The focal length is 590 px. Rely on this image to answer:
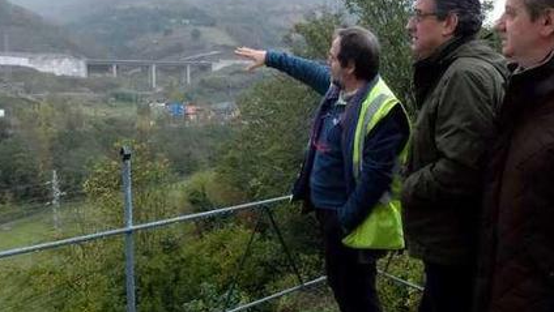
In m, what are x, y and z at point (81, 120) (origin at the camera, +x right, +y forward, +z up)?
(-14.74, 45.76, 2.73)

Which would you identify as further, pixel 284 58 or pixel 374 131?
pixel 284 58

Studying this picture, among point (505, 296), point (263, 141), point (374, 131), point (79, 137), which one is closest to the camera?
point (505, 296)

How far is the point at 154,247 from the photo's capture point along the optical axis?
2674 cm

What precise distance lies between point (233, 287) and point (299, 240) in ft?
60.2

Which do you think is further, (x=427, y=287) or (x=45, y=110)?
(x=45, y=110)

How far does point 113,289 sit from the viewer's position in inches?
1037

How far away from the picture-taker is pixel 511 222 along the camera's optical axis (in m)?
1.60

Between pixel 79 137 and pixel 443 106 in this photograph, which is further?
pixel 79 137

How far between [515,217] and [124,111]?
5147 cm

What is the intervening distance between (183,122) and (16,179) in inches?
478

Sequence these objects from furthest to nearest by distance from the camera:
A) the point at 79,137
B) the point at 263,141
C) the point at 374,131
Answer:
the point at 79,137 → the point at 263,141 → the point at 374,131

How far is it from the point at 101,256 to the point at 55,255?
4.10 meters

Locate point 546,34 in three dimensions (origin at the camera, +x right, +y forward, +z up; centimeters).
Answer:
(77, 162, 35)

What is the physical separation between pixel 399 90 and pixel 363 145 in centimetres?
1715

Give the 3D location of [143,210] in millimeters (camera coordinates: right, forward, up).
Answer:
(-6786, 30748, -2777)

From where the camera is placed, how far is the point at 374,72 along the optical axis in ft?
8.89

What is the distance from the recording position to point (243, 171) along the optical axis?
28.5 metres

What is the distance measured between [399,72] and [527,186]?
61.0 feet

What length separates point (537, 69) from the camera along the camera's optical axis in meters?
1.59

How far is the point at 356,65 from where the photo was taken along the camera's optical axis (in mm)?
2699

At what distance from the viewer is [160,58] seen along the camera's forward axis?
78.2m

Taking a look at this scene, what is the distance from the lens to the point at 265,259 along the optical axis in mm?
21139
